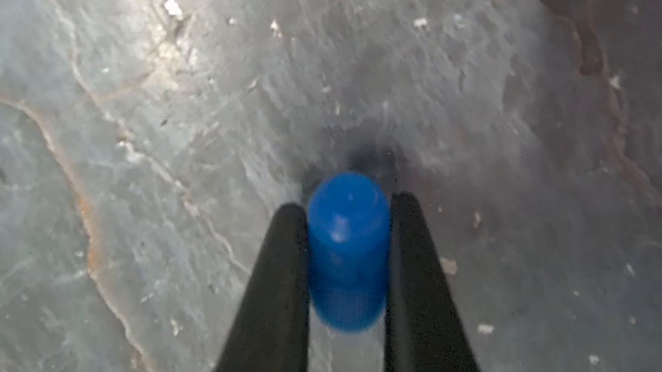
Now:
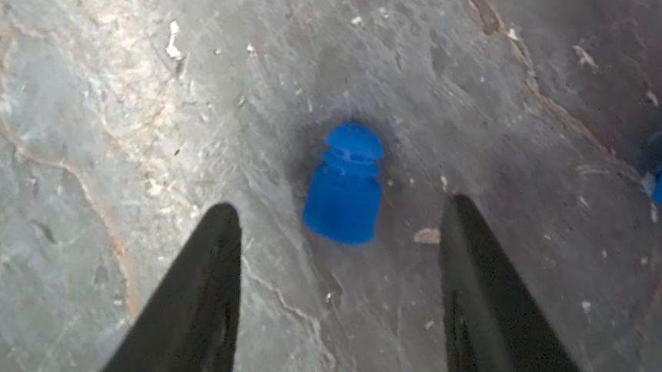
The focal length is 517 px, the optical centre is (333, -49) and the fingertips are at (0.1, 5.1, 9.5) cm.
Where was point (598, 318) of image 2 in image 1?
out of view
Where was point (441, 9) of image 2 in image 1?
[534, 33]
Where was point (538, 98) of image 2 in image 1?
[619, 159]
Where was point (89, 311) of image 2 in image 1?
[45, 256]
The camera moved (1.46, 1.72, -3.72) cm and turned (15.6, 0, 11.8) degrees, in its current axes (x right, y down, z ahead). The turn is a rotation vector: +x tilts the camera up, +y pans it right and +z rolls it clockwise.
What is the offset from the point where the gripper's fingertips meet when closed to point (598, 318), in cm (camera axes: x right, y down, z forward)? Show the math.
Match in image 1: out of view, so can't triangulate
Depth by eye ≈ 12.6 cm
Right of the camera ≈ 6.5 cm
Down from the camera ≈ 8.4 cm
Offset = (right, down, depth) − fingertips = (6.5, 8.4, 12.6) − (0.1, 5.1, 9.5) = (6.4, 3.3, 3.1) cm
Between the fingers? no
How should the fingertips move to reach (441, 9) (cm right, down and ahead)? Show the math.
Match in image 1: (534, 33)
Lens distortion: small
Without the rotation = (534, 33) rotated by (-15.6, 0, -11.8) degrees = (577, 139)
Parallax in x = 577 − 441 = 136 px
Pixels from centre = 577 − 333 = 244 px
Depth = (focal length × move right − pixels from centre × move ahead) / parallax = (517 × 1.46 − 244 × (-3.72)) / 136 = (754.82 − (-907.68)) / 136 = 1662.5 / 136 = 12.2 cm
Right of the camera = (x − centre x) × depth / focal length = (441 − 333) × 12.2 / 517 = 2.5 cm
Down from the camera = (y − centre y) × depth / focal length = (9 − (-49)) × 12.2 / 517 = 1.4 cm
Offset = (right, down, depth) − fingertips = (2.5, 1.4, 12.2) − (0.1, 5.1, 9.5) = (2.4, -3.7, 2.7) cm
Between the fingers? no
